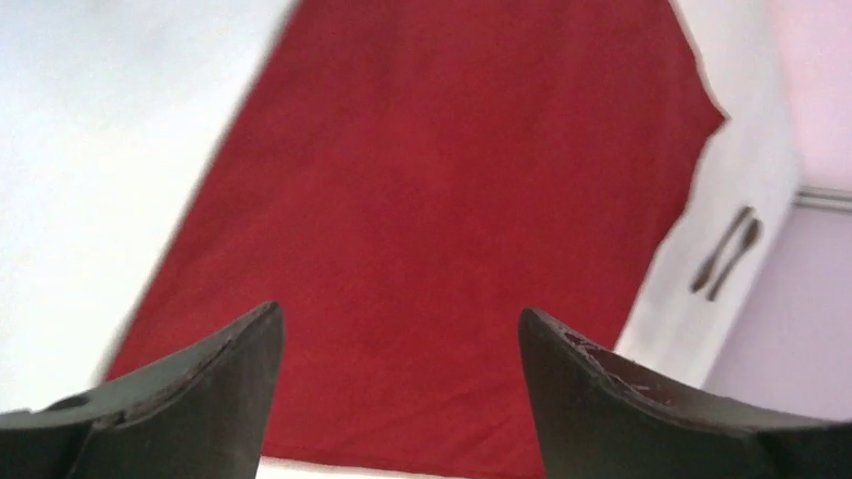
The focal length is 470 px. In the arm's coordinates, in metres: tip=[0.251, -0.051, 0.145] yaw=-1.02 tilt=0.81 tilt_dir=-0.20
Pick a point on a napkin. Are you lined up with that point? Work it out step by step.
Napkin: pixel (453, 217)
Spot straight below the gripper: (253, 230)
Error right in the image ≈ 0.146 m
Error up in the image ≈ -0.012 m, ignoring height (the point only appears above the landing spot because of the viewpoint)
Image right, in the arm's axes = (cos(yaw), sin(yaw)) = (cos(-1.02), sin(-1.02)) = (0.523, -0.852)
Image up, in the arm's axes = (-sin(yaw), cos(yaw)) = (0.852, 0.523)
Move = error right · image right + error up · image up = 0.146 · (0.523, -0.852) + (-0.012) · (0.852, 0.523) = (0.066, -0.131) m
New position = tip + move = (0.251, -0.051) + (0.066, -0.131) = (0.317, -0.182) m
Distance to move = √(0.066² + (-0.131)²) = 0.147 m
Lined up (within 0.02 m)? 0.147 ≥ 0.02, so no
